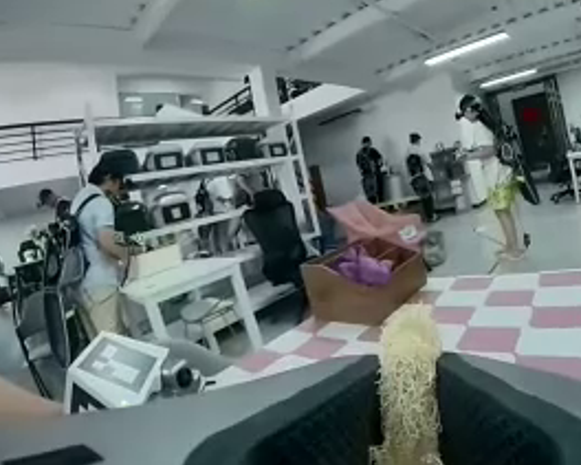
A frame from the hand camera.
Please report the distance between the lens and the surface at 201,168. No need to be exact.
about 3.0 metres
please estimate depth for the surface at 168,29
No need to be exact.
about 3.1 metres
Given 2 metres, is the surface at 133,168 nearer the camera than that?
no
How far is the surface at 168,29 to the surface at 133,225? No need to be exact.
about 2.0 metres
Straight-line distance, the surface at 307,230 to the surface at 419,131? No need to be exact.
about 2.4 metres
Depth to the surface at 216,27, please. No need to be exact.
about 3.3 metres
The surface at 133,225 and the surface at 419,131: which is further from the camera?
the surface at 419,131
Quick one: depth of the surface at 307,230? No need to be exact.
about 3.8 metres
